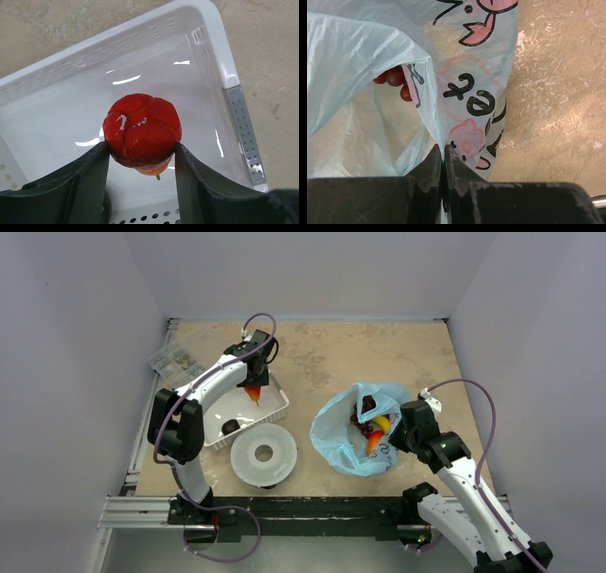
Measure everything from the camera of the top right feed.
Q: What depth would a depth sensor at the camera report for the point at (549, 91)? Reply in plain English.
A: Estimated at 236 mm.
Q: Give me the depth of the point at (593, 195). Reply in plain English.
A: 247 mm, roughly.
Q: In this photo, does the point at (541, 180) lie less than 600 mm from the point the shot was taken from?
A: yes
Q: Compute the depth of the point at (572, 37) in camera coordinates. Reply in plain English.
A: Looks like 221 mm.
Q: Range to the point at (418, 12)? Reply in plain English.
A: Maybe 234 mm.
